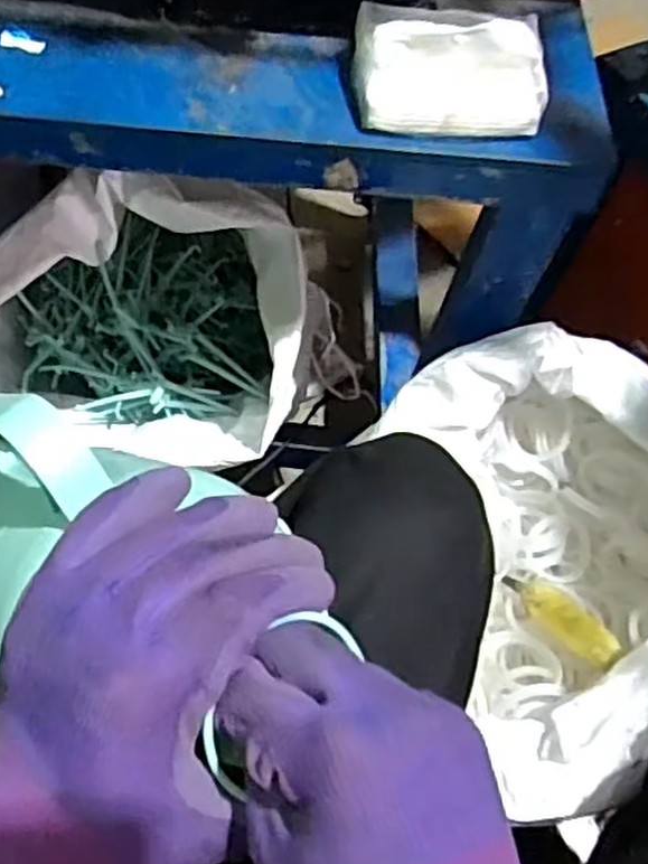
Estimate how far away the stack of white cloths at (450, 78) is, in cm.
54.7
